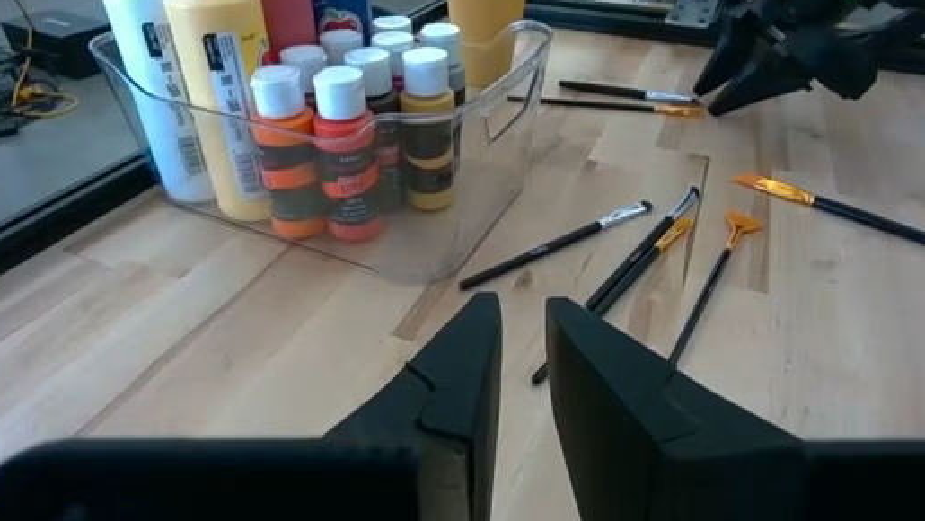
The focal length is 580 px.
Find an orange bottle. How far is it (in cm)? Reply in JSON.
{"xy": [299, 205], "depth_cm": 34.6}
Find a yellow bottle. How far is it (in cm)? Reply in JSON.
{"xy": [216, 20], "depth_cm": 30.6}
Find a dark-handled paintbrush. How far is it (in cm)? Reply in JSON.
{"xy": [771, 185], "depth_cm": 41.9}
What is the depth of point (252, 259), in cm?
34.4
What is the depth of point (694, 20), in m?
0.702
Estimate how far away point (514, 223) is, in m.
0.383
